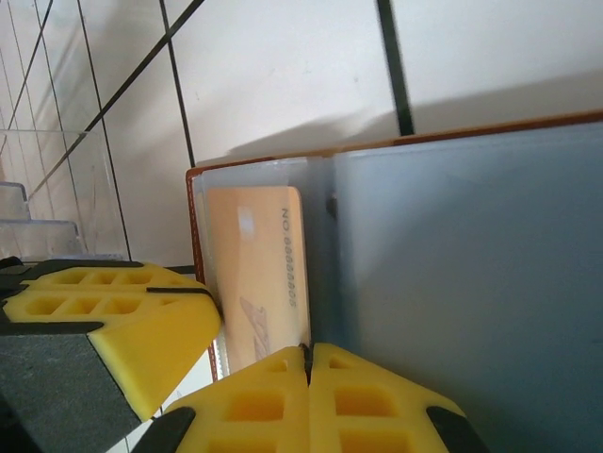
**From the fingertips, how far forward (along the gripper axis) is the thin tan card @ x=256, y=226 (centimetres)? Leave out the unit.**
2.7

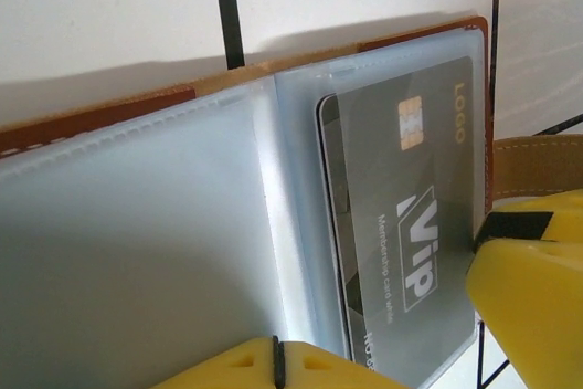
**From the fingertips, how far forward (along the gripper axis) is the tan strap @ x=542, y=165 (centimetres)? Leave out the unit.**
6.8

